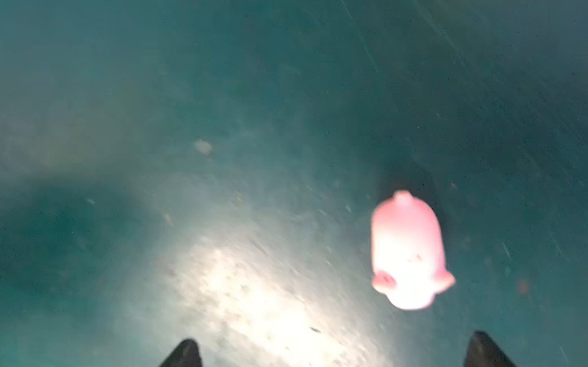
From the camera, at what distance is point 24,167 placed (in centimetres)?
21.4

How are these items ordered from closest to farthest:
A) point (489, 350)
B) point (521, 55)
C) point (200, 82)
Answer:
point (489, 350)
point (521, 55)
point (200, 82)

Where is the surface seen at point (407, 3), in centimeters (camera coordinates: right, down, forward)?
(5.4, -8.0, 16.9)

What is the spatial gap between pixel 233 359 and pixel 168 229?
0.070m

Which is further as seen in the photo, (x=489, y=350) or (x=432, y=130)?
(x=432, y=130)

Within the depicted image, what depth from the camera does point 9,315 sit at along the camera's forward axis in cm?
22.5

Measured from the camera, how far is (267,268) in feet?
0.647

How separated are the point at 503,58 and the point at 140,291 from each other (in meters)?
0.210

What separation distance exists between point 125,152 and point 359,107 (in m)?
0.121

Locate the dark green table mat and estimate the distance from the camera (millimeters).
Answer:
[12,4], 204 millimeters

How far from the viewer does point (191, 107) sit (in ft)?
0.636

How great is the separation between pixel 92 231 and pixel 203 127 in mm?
79

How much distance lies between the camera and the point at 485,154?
0.562ft

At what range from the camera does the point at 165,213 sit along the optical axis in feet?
0.666

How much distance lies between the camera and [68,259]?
0.707ft

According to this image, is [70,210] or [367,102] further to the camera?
[70,210]

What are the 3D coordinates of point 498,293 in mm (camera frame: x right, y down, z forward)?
(97, 48, 179)

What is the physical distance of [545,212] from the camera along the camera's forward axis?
6.70 inches
